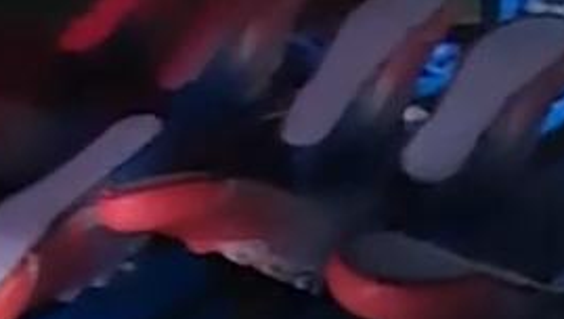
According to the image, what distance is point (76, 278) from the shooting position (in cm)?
81.8

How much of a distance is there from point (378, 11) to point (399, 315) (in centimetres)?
48.1

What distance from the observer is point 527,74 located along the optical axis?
92.3 centimetres

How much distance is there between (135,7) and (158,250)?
273mm

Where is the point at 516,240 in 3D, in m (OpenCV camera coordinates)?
(0.170, 0.058, 0.857)

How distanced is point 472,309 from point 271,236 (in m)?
0.187

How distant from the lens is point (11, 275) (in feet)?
2.551

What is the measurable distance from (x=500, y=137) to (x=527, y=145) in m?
0.039

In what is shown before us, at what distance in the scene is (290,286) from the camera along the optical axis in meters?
0.791

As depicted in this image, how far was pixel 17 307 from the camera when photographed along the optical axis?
78.9 centimetres

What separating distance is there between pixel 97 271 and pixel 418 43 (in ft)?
1.205

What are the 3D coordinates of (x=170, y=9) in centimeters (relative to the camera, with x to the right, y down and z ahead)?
(-9.4, -12.8, 105.5)

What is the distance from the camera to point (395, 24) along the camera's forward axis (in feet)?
3.398

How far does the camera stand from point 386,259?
0.636 meters

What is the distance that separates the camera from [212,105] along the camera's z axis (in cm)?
108.6

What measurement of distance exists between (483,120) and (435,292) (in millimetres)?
332

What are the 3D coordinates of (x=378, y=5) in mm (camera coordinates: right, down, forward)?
(83, -132, 1039)

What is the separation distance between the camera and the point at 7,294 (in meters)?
0.781
